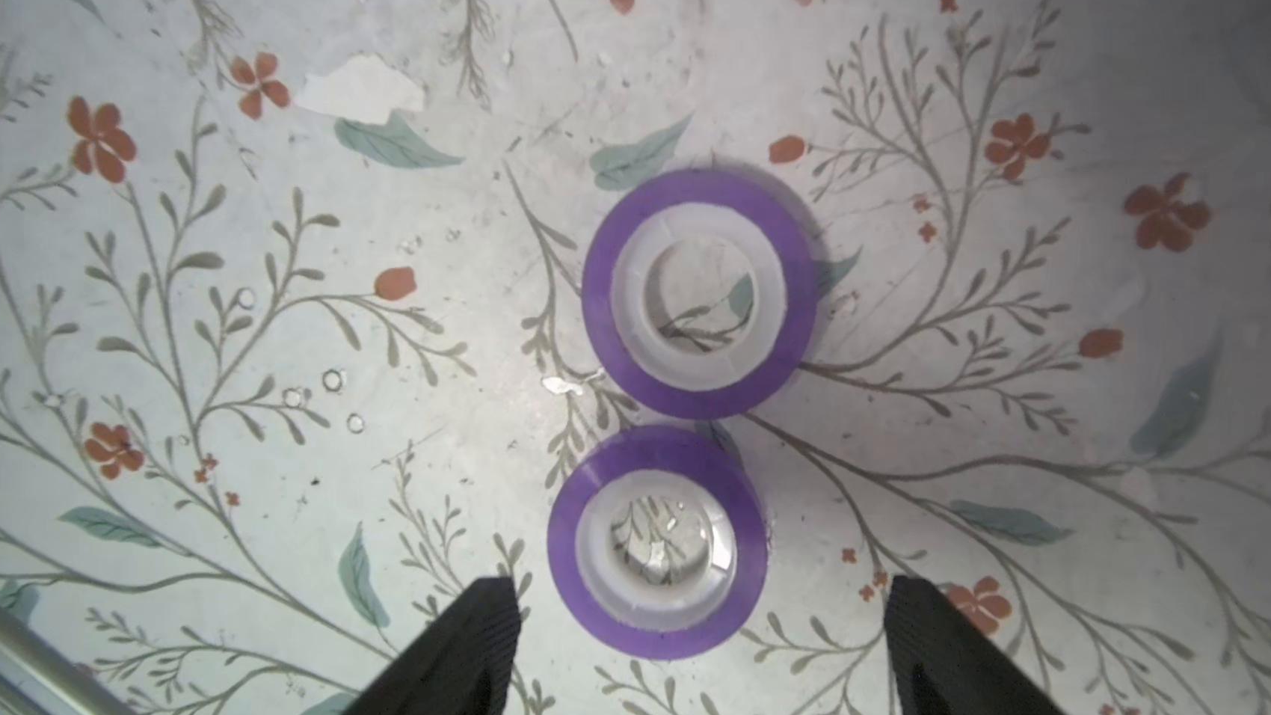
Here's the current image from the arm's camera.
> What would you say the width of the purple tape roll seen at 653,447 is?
56 mm
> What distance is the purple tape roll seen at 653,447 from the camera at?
123 mm
